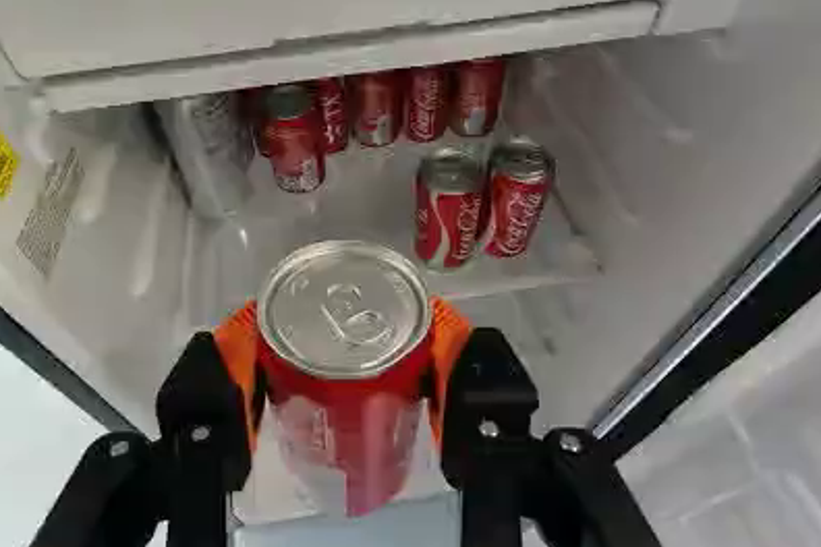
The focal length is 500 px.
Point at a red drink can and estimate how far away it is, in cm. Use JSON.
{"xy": [519, 162], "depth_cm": 39.1}
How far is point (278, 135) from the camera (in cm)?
46.3
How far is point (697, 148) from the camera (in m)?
0.314
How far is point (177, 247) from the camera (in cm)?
47.1
